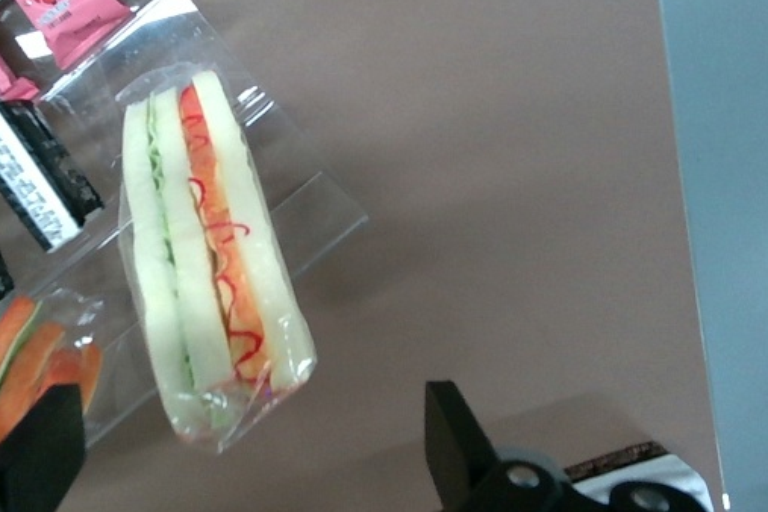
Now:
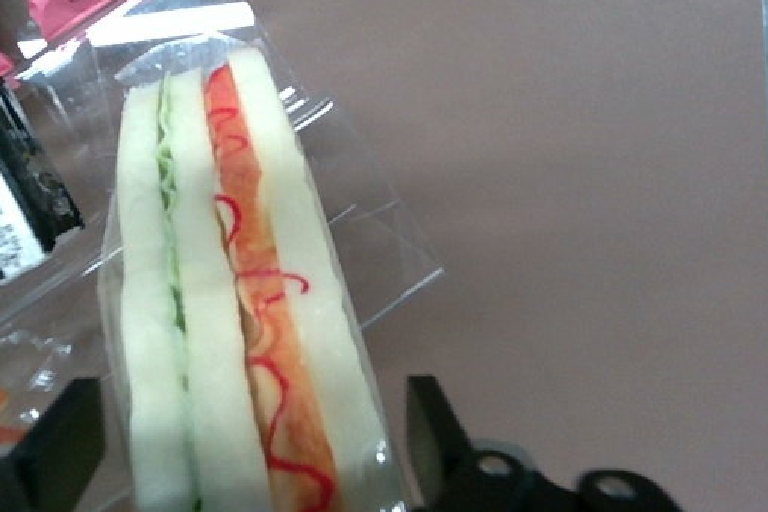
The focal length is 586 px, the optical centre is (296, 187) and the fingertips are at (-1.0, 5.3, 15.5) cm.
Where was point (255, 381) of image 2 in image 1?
[219, 290]
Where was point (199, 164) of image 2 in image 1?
[177, 157]
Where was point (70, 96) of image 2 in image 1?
[83, 109]
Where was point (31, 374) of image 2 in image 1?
[77, 316]
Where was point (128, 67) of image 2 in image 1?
[123, 90]
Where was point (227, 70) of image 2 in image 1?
[193, 89]
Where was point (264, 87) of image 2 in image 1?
[218, 99]
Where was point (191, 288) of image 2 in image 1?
[177, 238]
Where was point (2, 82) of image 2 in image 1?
[32, 105]
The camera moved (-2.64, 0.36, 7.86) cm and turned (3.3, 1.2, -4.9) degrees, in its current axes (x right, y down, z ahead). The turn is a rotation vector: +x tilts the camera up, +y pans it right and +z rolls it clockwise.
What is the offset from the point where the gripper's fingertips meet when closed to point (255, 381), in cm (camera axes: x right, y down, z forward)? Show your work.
Same point in image 1: (219, 290)
Lens distortion: small
Without the rotation = (219, 290) rotated by (-3.3, -1.2, 4.9) degrees = (195, 318)
Parallax in y = 318 − 381 = -63 px
Pixels from centre = 318 − 187 = 131 px
Depth = (focal length × move down − pixels from centre × move ahead) / parallax = (586 × 0.36 − 131 × 7.86) / (-63) = (210.96 − 1029.66) / (-63) = -818.7 / (-63) = 13.0 cm
Right of the camera = (x − centre x) × depth / focal length = (255 − 296) × 13.0 / 586 = -0.9 cm
Down from the camera = (y − centre y) × depth / focal length = (381 − 187) × 13.0 / 586 = 4.3 cm
From the fingertips = (right, down, depth) − fingertips = (-0.9, 4.3, 13.0) − (-1.0, 5.3, 15.5) = (0.1, -1.0, -2.5) cm
If I closed now, would that point be between the fingertips? maybe
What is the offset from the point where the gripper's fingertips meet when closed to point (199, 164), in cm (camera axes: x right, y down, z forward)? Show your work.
Same point in image 1: (177, 157)
Lens distortion: small
Without the rotation = (177, 157) rotated by (-3.3, -1.2, 4.9) degrees = (166, 180)
Parallax in x = 166 − 199 = -33 px
Pixels from centre = 166 − 296 = -130 px
Depth = (focal length × move right − pixels from centre × move ahead) / parallax = (586 × (-2.64) − (-130) × 7.86) / (-33) = (-1547.04 − (-1021.8)) / (-33) = -525.24 / (-33) = 15.9 cm
Right of the camera = (x − centre x) × depth / focal length = (199 − 296) × 15.9 / 586 = -2.6 cm
Down from the camera = (y − centre y) × depth / focal length = (164 − 187) × 15.9 / 586 = -0.6 cm
From the fingertips = (right, down, depth) − fingertips = (-2.6, -0.6, 15.9) − (-1.0, 5.3, 15.5) = (-1.6, -5.9, 0.4) cm
If I closed now, would that point be between the fingertips? no
